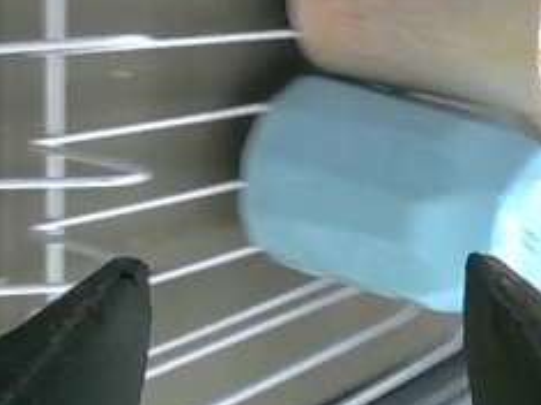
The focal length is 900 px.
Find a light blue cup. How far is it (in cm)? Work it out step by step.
Position in the image: (374, 187)
Edge pixels: (379, 294), (433, 103)
Size in the image = √((433 − 379)² + (294 − 103)²) = 198 px
Actual size ≈ 7.5 cm
Distance = focal length × actual size / size in the image = 900 × 7.5 / 198 = 34.1 cm
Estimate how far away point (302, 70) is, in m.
0.409
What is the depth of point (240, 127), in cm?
38.9
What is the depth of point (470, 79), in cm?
32.5
